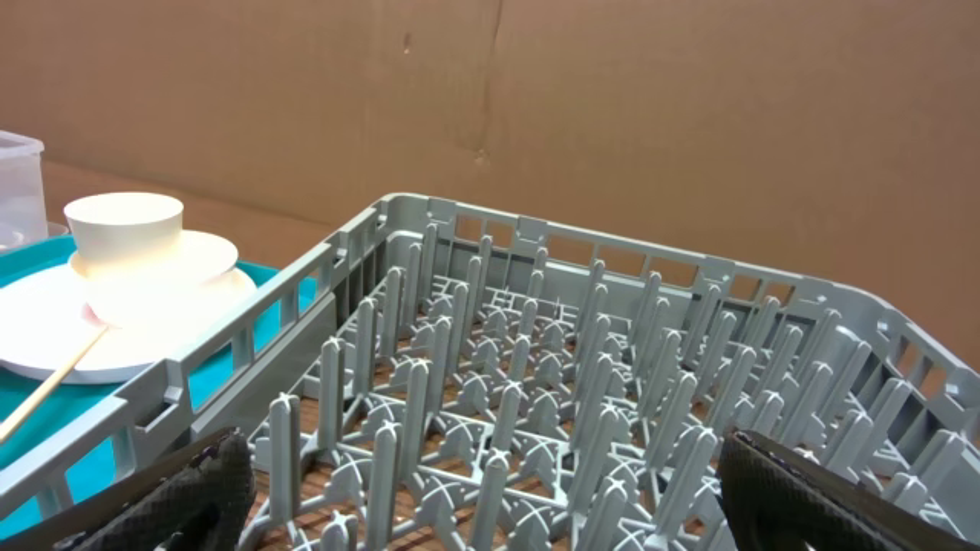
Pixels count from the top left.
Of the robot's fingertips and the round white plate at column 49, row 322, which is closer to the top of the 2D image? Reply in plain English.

The round white plate at column 49, row 322 is nearer the top of the 2D image than the robot's fingertips.

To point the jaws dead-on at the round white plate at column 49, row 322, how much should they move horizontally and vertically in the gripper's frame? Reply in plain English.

The alignment correction needed for the round white plate at column 49, row 322 in gripper coordinates is 31.6 centimetres left and 10.9 centimetres down.

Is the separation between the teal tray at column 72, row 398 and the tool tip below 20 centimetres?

No

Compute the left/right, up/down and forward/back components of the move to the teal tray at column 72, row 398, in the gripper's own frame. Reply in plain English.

Using the gripper's own axes, the move from the fingertips to the teal tray at column 72, row 398 is 27.1 centimetres left, 13.7 centimetres down and 18.5 centimetres forward.

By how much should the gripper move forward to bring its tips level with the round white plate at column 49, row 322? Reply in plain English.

Counting only the direction the gripper points, the round white plate at column 49, row 322 is ahead of the jaw tips by 23.5 centimetres.

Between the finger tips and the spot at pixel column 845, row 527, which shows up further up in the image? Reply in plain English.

In the image, the finger tips appear further up.

